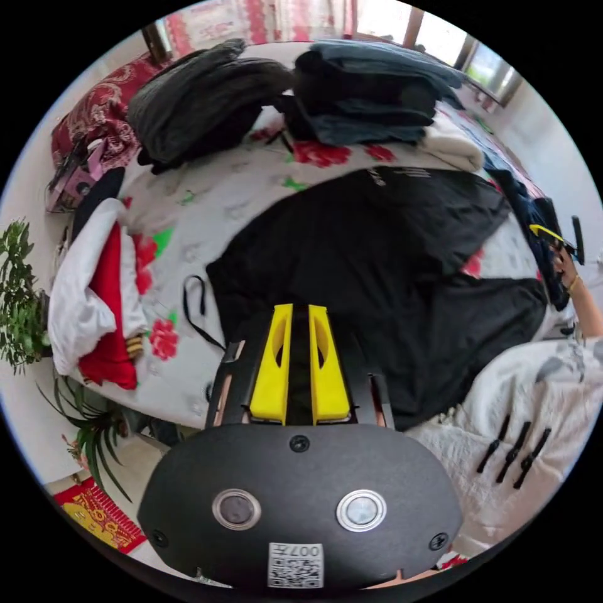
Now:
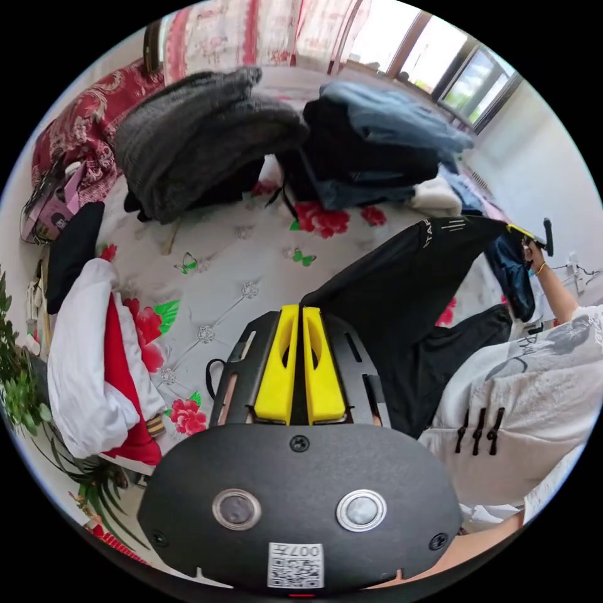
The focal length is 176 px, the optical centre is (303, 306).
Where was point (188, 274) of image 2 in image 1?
[186, 206]
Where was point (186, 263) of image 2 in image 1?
[185, 197]
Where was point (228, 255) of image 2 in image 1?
[222, 187]
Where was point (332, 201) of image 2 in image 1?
[328, 135]
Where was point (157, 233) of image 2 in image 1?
[165, 180]
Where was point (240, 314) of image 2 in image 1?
[225, 234]
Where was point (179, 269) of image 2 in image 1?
[179, 203]
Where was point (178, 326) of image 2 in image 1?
[169, 250]
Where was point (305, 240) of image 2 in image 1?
[299, 169]
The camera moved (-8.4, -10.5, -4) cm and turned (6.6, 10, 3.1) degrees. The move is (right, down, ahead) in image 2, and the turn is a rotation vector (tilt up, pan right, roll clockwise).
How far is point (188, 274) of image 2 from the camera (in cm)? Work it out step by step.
In image 1: (186, 206)
Lens distortion: too large to triangulate
Depth by eye ≈ 31.1 cm
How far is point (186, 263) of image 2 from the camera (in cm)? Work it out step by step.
In image 1: (185, 197)
Lens distortion: too large to triangulate
Depth by eye ≈ 31.5 cm
